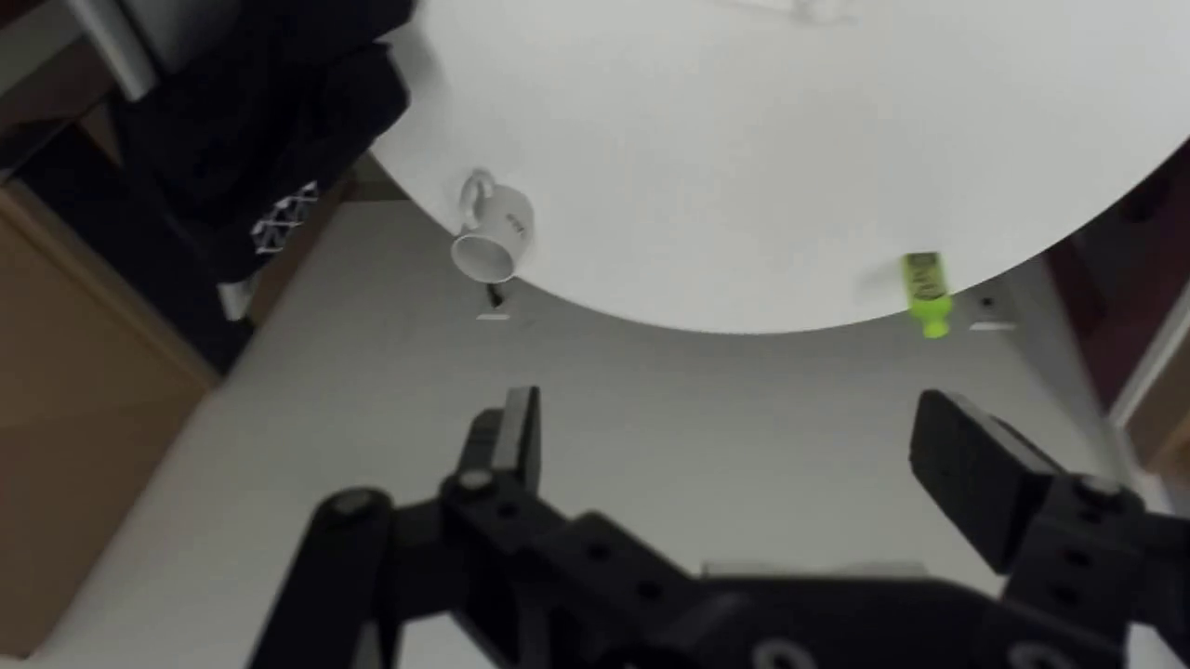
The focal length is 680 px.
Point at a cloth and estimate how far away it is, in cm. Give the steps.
Location: (254, 126)
Edges: (227, 35), (341, 173)
Size in the image = √((341 - 227)² + (173 - 35)²) = 179 px
Physical size ≈ 13.1 cm
Distance = focal length × physical size / size in the image = 680 × 13.1 / 179 = 49.8 cm
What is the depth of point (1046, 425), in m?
1.081
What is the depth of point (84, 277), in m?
1.172
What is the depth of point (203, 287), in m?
1.378
